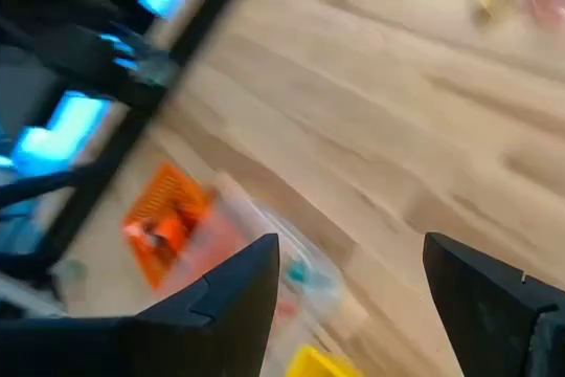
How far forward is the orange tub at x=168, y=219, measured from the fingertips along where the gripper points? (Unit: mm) 285 mm.
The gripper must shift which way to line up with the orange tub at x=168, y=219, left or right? Left.
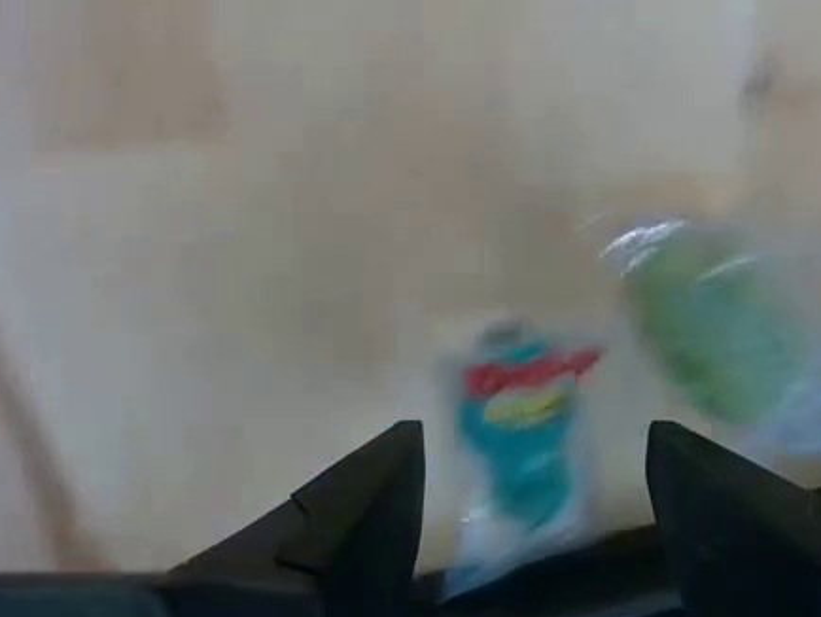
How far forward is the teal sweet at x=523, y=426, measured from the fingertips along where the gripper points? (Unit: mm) 29 mm.
